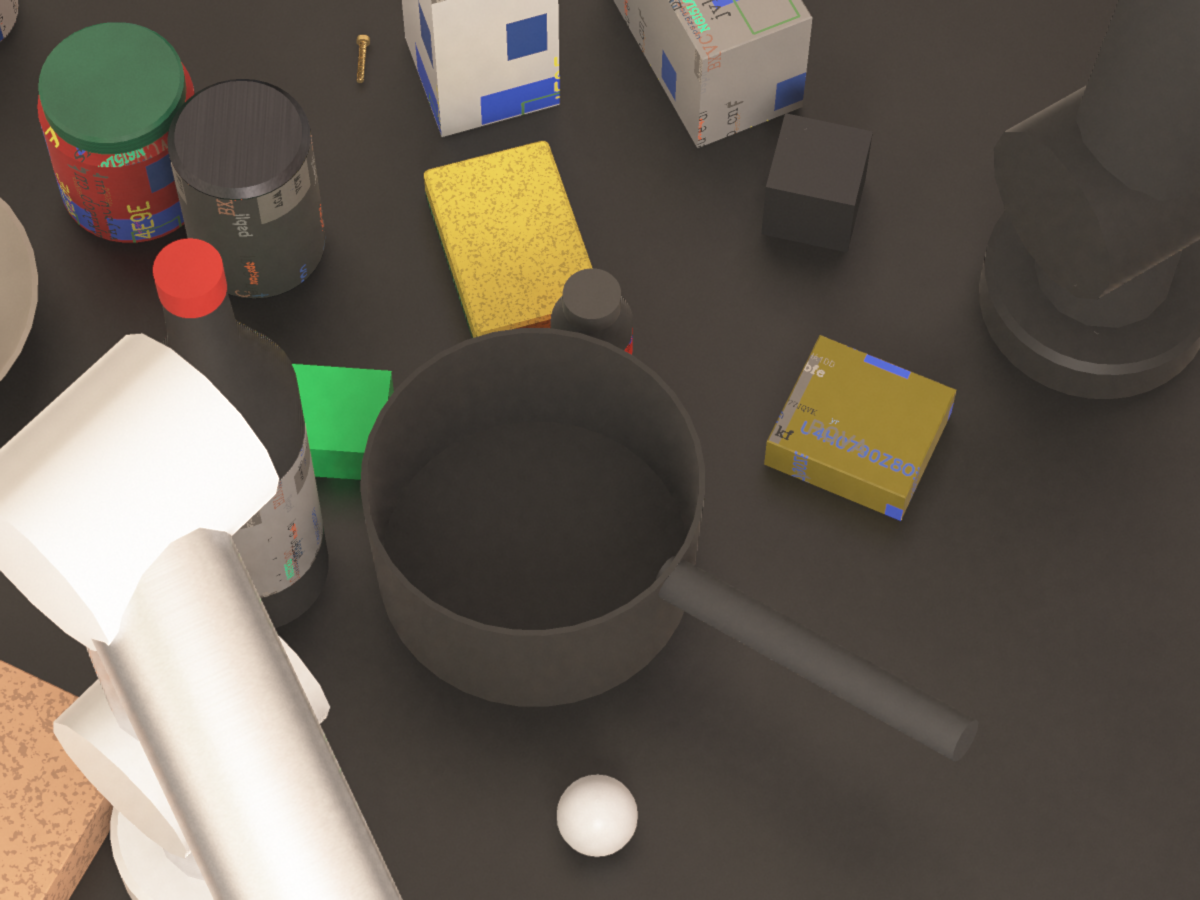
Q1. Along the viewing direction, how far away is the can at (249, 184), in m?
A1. About 1.55 meters from the camera.

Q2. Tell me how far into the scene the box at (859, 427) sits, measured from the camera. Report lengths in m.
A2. About 1.58 meters from the camera.

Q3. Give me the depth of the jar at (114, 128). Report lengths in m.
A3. About 1.58 meters from the camera.

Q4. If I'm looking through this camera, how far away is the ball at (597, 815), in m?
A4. Close to 1.47 meters.

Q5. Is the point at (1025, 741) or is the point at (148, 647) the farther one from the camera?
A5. That would be the point at (1025, 741).

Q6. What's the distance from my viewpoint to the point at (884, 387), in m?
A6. The point at (884, 387) sits about 1.59 meters away.

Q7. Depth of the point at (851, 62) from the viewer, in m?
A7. Roughly 1.72 meters.

